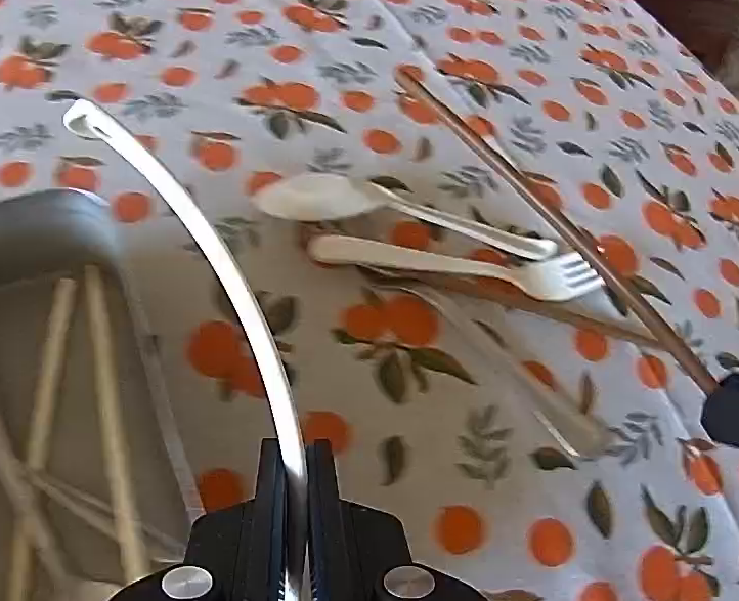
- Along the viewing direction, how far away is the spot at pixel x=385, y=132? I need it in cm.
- The distance from the camera to the spot at pixel x=385, y=132 is 36cm.
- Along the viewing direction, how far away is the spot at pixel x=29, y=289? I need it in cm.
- The distance from the camera to the spot at pixel x=29, y=289 is 26cm.
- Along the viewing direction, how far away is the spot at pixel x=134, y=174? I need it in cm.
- The distance from the camera to the spot at pixel x=134, y=174 is 31cm.
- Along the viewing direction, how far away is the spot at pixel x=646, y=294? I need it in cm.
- The distance from the camera to the spot at pixel x=646, y=294 is 33cm.
